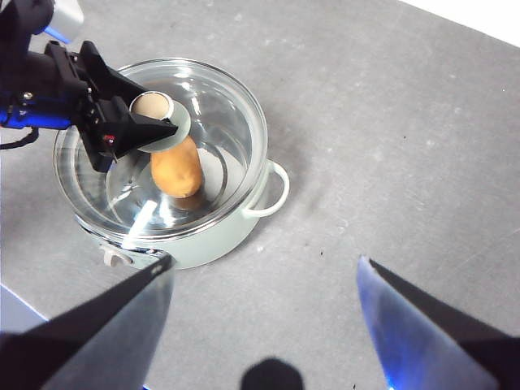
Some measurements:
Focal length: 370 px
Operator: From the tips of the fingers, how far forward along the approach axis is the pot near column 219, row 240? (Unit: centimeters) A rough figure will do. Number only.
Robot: 26
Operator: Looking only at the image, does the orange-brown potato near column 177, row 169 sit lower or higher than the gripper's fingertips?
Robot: higher
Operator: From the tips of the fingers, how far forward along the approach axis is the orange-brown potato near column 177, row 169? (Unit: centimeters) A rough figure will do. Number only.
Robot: 31
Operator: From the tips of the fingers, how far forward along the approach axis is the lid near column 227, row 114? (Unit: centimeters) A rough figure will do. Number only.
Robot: 36
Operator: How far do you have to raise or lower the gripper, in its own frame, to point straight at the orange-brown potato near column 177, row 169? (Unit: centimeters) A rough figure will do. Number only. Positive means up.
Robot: -6
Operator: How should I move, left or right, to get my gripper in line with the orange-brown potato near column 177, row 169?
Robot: left
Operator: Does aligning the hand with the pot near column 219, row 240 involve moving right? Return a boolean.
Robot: false
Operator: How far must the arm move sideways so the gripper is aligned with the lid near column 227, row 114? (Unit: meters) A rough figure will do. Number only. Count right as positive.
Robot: -0.05
